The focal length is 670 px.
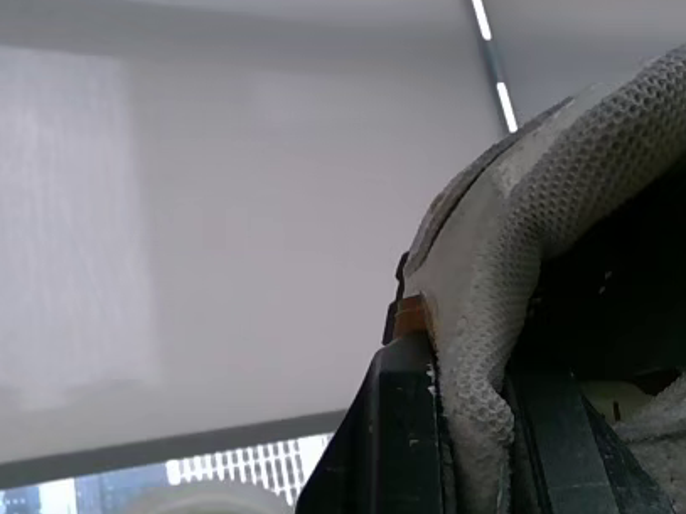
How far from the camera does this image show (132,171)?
0.916 meters

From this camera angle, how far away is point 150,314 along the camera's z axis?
2.863 feet

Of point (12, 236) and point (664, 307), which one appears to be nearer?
point (664, 307)

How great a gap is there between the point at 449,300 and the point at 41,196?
88.9 centimetres

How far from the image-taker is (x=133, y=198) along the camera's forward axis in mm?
906

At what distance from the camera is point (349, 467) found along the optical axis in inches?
2.74

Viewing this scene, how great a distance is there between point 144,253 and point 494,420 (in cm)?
86.7

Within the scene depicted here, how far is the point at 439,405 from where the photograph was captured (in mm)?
74

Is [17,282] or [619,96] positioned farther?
[17,282]

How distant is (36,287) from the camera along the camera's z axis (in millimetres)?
846

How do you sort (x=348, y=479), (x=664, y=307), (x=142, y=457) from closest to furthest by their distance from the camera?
(x=348, y=479)
(x=664, y=307)
(x=142, y=457)

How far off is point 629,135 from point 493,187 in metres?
0.017

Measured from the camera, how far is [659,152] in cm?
7.6

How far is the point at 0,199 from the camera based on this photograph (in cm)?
86.0

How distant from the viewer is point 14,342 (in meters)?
0.821

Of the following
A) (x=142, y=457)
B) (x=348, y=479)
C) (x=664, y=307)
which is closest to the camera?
(x=348, y=479)

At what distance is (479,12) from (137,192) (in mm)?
703

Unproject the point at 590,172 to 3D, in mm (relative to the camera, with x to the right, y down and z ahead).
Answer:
(28, -10, 75)

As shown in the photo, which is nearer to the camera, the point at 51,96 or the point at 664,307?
the point at 664,307

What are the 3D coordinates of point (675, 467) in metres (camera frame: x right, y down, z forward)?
(0.043, 0.027, 0.081)

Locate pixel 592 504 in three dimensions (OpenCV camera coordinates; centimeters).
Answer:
(2.4, 2.4, 6.2)

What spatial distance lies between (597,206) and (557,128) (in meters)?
0.010
